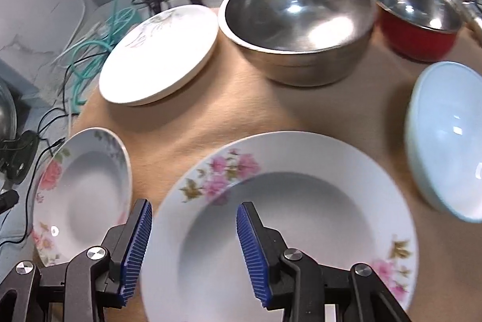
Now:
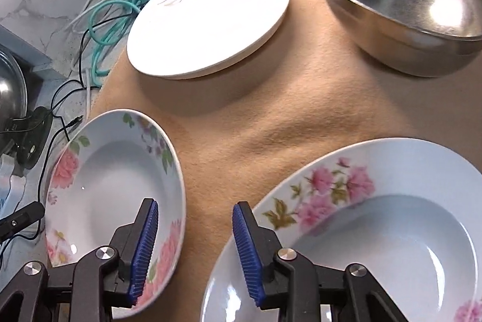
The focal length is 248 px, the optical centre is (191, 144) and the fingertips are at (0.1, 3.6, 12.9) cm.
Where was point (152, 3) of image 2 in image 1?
[121, 44]
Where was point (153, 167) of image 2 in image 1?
[115, 168]
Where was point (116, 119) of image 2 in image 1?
[89, 135]
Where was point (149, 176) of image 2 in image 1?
[112, 176]
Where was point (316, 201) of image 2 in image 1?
[215, 179]
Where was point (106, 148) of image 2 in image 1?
[82, 157]
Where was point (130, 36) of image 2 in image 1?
[102, 73]
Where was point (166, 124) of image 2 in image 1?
[126, 139]
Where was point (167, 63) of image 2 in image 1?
[127, 90]
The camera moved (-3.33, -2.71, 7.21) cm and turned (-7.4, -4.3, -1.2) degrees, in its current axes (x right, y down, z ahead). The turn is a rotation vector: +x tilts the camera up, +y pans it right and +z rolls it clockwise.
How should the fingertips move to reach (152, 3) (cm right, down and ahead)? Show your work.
In image 1: (121, 44)
Lens distortion: too large to triangulate
Depth: about 26.6 cm
Right of the camera: about -4.8 cm
Down from the camera: about -17.3 cm
Offset = (right, down, depth) - fingertips = (-4.8, -17.3, 26.6) - (0.1, 3.6, 12.9) = (-4.9, -20.9, 13.7) cm
If I closed now, would that point be between the fingertips? no
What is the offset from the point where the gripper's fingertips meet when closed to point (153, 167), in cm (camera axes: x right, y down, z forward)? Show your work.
In image 1: (115, 168)
Lens distortion: small
Without the rotation = (115, 168) rotated by (7.4, 4.3, 1.2) degrees = (135, 134)
Shift in y = 134 - 167 = -33 px
Pixels from centre = 134 - 144 = -10 px
Depth = (focal length * move down - pixels from centre * move ahead) / shift = (248 * (-2.71) - (-10) * 7.21) / (-33) = (-672.08 - (-72.1)) / (-33) = -599.98 / (-33) = 18.2 cm
Right of the camera = (x - centre x) * depth / focal length = (153 - 191) * 18.2 / 248 = -2.8 cm
Down from the camera = (y - centre y) * depth / focal length = (167 - 144) * 18.2 / 248 = 1.7 cm
Offset = (right, down, depth) - fingertips = (-2.8, 1.7, 18.2) - (0.1, 3.6, 12.9) = (-2.9, -1.9, 5.3) cm
If I closed now, would that point be between the fingertips? no
